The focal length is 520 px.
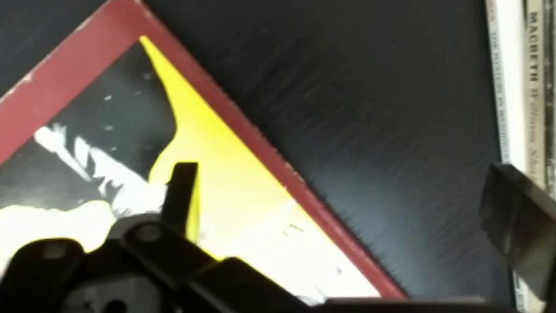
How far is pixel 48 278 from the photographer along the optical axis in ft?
0.318

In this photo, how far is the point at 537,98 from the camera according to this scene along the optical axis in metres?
0.194

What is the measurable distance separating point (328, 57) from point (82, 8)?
0.310ft

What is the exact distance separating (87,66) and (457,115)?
0.472 ft

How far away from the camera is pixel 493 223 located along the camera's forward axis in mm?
159

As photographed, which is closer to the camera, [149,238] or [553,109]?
[149,238]

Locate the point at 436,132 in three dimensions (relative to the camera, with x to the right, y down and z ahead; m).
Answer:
(0.062, -0.010, 0.211)

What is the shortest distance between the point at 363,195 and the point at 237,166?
0.168ft

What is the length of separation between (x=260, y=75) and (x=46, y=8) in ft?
0.273

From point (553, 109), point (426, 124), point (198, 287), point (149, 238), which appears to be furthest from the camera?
point (426, 124)

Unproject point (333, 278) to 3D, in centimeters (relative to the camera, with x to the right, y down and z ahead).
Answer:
(2.2, 4.9, 21.6)

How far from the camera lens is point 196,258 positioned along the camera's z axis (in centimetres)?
10.4

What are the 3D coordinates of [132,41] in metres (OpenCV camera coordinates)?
(-0.055, -0.043, 0.191)

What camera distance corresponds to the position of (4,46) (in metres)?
0.187

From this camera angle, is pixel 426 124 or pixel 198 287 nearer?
pixel 198 287

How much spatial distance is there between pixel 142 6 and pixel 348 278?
13.4 cm

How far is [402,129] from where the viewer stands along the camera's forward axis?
0.688ft

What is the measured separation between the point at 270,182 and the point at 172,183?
7.2cm

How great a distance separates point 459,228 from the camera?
0.219m

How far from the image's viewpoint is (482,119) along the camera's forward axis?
0.697 feet

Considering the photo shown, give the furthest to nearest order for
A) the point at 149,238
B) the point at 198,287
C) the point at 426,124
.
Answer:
1. the point at 426,124
2. the point at 149,238
3. the point at 198,287

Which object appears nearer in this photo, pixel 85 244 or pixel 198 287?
pixel 198 287

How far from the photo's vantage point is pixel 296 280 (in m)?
0.215
